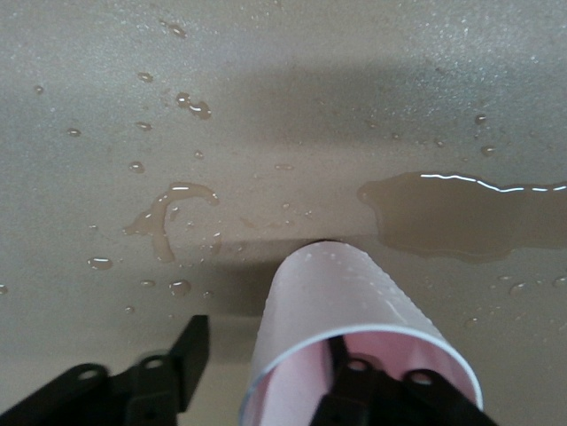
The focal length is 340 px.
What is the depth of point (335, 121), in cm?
15.7
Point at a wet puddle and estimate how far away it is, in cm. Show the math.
Location: (469, 217)
Edge pixels: (458, 259), (466, 176)
Size in the image = sqrt((466 - 458)**2 + (259 - 176)**2) = 83 px
True size ~ 4.5 cm
Depth = focal length * true size / size in the image = 340 * 4.5 / 83 = 18.4 cm
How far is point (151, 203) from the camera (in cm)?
16.9
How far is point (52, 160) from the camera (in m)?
0.161
